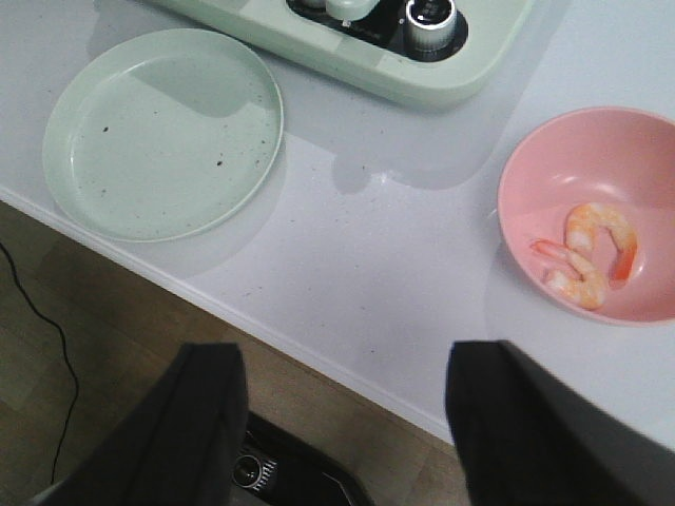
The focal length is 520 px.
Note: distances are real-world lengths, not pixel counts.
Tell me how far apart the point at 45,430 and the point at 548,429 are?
1.279m

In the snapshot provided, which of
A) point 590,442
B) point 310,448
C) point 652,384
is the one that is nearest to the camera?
point 590,442

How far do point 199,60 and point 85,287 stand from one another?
3.158ft

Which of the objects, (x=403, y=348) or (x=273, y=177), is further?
(x=273, y=177)

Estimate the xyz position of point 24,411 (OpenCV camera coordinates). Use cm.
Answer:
(-67.3, 37.1, 113.8)

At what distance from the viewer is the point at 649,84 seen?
15.27 inches

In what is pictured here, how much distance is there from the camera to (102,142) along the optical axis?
1.356 ft

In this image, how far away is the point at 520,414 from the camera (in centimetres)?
8.7

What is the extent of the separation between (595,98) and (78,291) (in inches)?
46.27

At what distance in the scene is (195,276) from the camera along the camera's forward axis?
0.368 metres

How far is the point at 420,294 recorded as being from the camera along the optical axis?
0.350 m

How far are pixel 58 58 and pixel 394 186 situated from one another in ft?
1.042

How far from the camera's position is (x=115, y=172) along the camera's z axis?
40.2 cm

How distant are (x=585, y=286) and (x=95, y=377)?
110.3cm

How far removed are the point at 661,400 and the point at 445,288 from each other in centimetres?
14.1

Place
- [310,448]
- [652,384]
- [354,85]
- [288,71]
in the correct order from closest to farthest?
[652,384]
[354,85]
[288,71]
[310,448]

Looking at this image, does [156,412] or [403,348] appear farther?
[403,348]

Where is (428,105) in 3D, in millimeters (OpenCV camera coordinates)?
(65, -93, 359)

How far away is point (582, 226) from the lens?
341 millimetres

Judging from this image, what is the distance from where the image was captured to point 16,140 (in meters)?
0.432

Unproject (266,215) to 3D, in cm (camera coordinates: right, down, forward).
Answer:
(-5.0, -1.8, 37.9)

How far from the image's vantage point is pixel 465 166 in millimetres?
379
